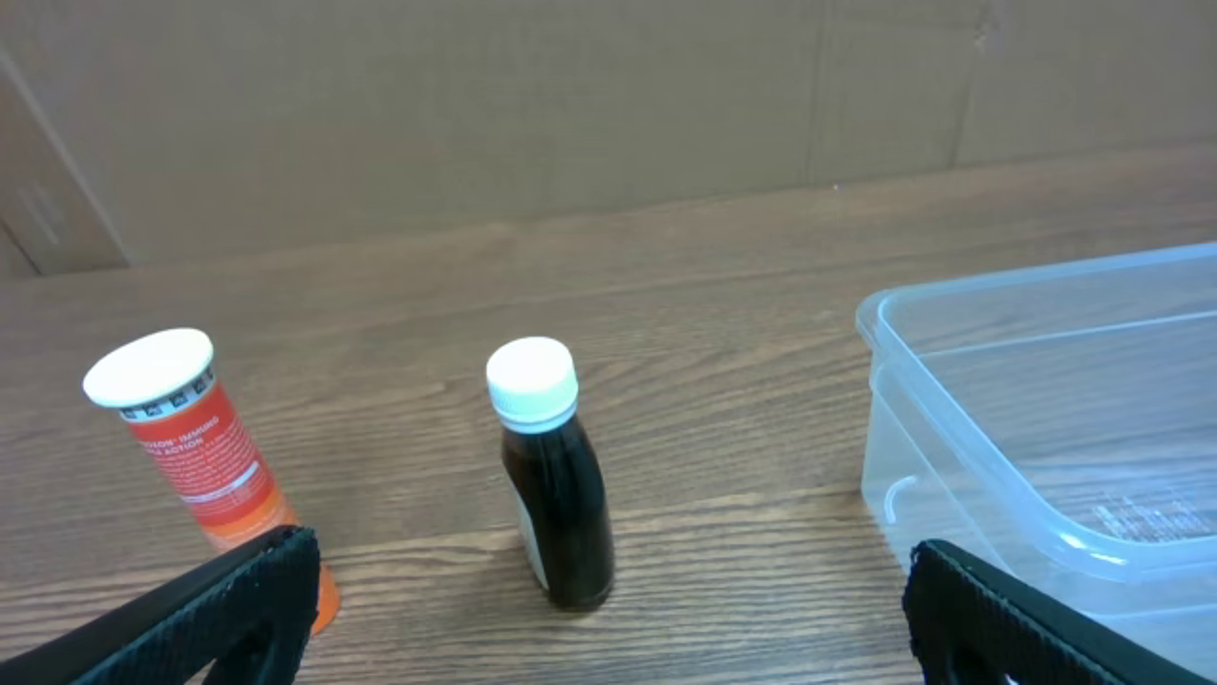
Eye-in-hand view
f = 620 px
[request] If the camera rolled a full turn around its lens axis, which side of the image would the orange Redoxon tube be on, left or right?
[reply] left
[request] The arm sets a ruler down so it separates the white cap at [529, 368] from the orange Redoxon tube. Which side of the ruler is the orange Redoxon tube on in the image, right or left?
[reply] left
